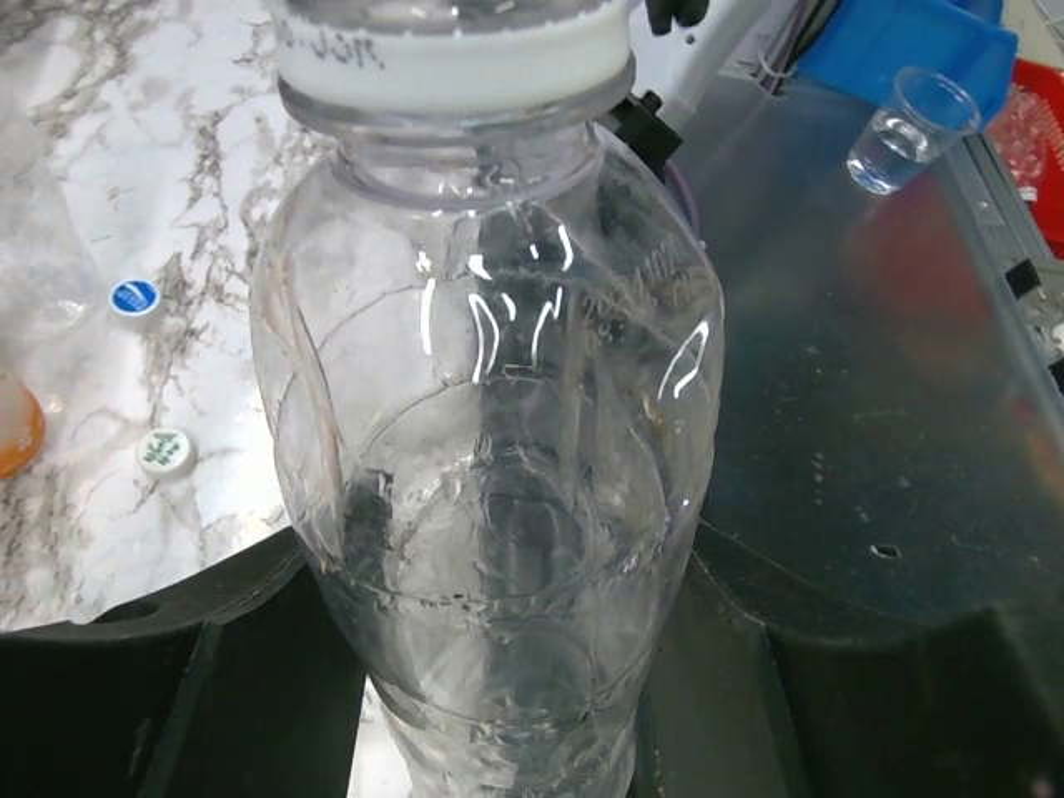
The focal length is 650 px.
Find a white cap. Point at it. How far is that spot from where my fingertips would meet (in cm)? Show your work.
Where the fingertips would meet: pixel (508, 489), depth ~ 14.9 cm
White cap: pixel (163, 449), depth ~ 37.7 cm
Ahead = object depth - fingertip depth = 37.7 - 14.9 = 22.8 cm
Right of the fingertips ~ -21.1 cm
Down from the fingertips ~ 0.6 cm
Total distance = sqrt(ahead**2 + right**2 + down**2) = sqrt(22.8**2 + (-21.1)**2 + 0.6**2) = 31.1 cm
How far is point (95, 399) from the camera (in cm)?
38.4
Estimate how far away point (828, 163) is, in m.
0.676
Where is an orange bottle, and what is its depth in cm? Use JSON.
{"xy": [20, 411], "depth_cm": 33.5}
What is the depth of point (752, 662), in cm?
6.3
